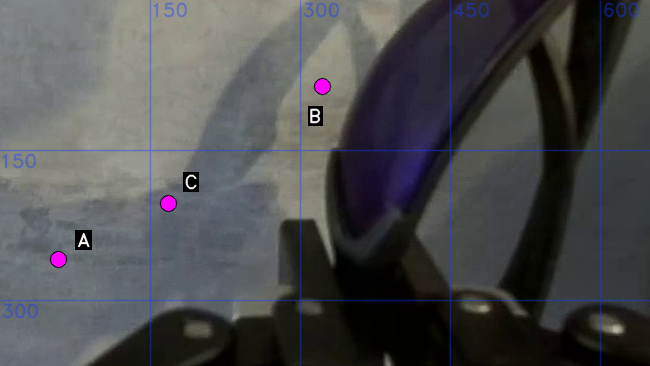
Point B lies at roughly 21.6 centimetres from the camera.
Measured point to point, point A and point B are 9.3 centimetres apart.
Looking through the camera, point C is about 22.3 centimetres away.
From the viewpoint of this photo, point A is 22.5 centimetres away.
